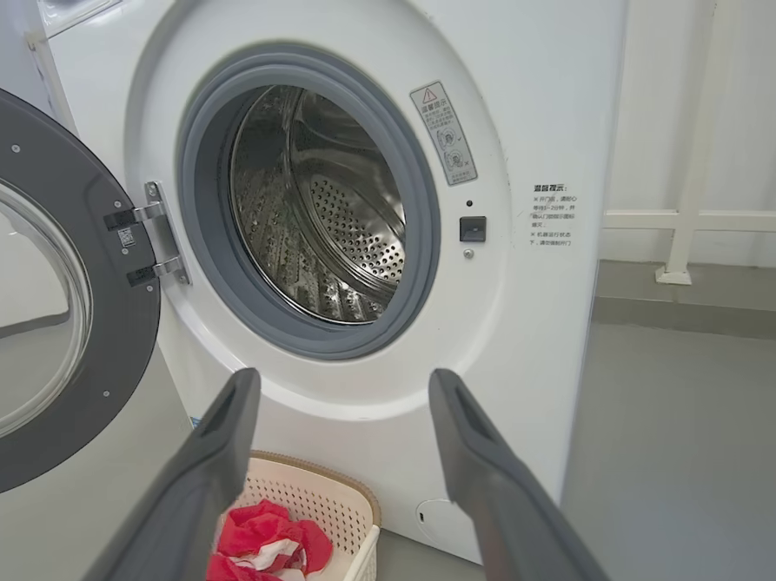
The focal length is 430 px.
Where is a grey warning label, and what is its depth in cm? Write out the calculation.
Location: (430, 96)
Opposite edges: (425, 86), (465, 181)
Size in pixels = sqrt((465 - 425)^2 + (181 - 86)^2) = 103 px
True size ≈ 7.9 cm
Distance = focal length * true size / size in pixels = 430 * 7.9 / 103 = 33.0 cm
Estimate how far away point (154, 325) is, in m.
0.555
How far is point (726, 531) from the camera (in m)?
0.520
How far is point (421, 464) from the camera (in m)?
0.486
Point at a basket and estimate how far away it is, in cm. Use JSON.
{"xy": [321, 496], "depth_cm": 57.3}
